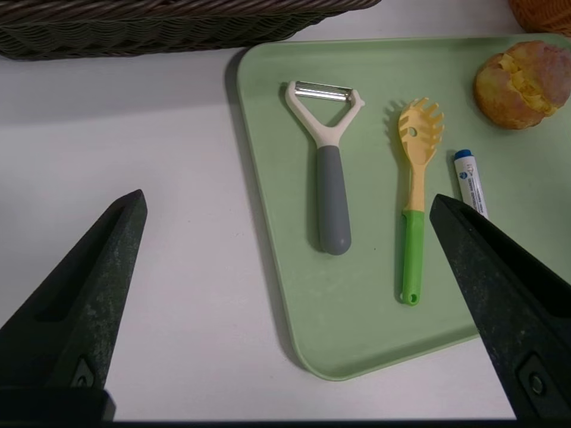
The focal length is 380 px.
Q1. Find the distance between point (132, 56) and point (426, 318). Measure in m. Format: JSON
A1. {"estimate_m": 0.313}

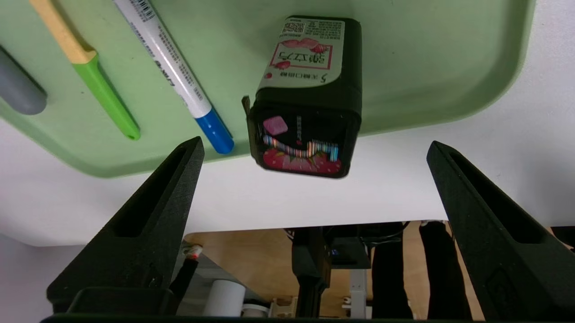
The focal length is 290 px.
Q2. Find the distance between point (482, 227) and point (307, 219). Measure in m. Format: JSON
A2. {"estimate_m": 0.248}

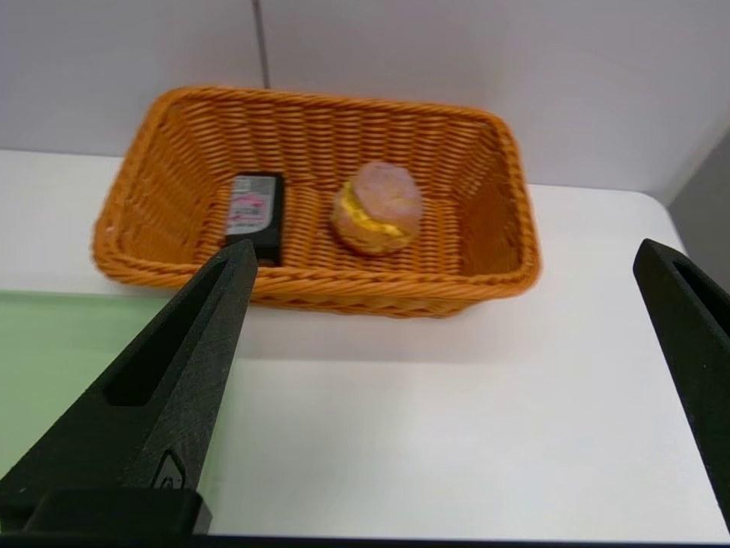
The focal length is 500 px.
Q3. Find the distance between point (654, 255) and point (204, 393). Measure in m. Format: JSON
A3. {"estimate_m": 0.097}

